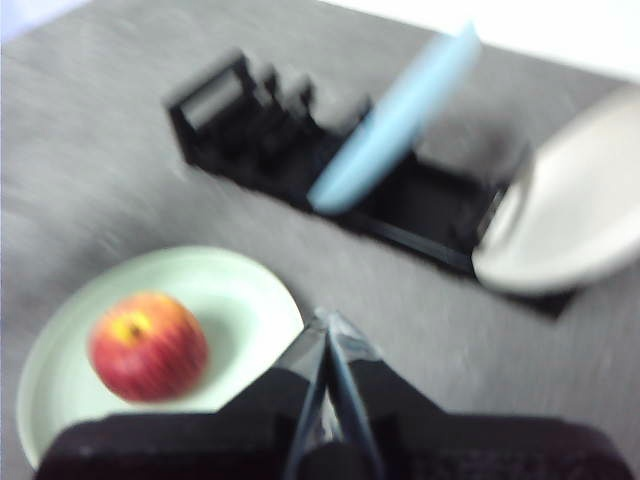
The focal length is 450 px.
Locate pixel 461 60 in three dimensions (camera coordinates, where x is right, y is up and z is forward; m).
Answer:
(0.091, 0.122, 0.310)

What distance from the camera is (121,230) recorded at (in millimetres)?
444

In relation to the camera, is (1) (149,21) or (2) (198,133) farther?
(1) (149,21)

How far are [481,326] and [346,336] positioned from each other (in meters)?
0.285

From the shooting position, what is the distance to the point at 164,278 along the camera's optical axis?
1.319 feet

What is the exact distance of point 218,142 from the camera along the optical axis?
0.457 metres

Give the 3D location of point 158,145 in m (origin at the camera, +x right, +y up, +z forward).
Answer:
(-0.196, 0.108, 0.523)

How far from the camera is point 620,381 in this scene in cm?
33.6

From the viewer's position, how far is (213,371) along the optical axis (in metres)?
0.348

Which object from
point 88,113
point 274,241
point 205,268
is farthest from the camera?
point 88,113

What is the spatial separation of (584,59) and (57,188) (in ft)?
2.173

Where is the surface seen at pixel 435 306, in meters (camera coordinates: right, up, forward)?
(0.091, -0.057, 0.381)

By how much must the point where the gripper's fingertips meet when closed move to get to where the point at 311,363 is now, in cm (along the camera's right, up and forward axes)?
(-0.3, -0.1, -3.5)

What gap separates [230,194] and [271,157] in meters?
0.058

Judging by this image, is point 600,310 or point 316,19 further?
point 316,19

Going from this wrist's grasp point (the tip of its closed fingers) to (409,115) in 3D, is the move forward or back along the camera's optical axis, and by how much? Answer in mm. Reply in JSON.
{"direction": "forward", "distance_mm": 161}

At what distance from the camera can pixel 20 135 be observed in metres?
0.541

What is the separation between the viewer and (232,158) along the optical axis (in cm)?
47.3

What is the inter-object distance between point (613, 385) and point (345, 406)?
12.84 inches

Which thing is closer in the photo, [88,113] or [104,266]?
[104,266]

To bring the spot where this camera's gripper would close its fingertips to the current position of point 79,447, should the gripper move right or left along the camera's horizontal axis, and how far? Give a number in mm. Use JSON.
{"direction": "left", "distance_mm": 29}

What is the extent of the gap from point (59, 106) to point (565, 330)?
0.620m

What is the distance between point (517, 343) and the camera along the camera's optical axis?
358mm

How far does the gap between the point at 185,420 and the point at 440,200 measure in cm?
42.1

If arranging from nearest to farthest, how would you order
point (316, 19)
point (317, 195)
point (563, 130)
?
point (317, 195) < point (563, 130) < point (316, 19)

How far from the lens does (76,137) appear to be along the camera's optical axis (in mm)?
536

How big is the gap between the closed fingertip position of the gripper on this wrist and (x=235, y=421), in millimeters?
78
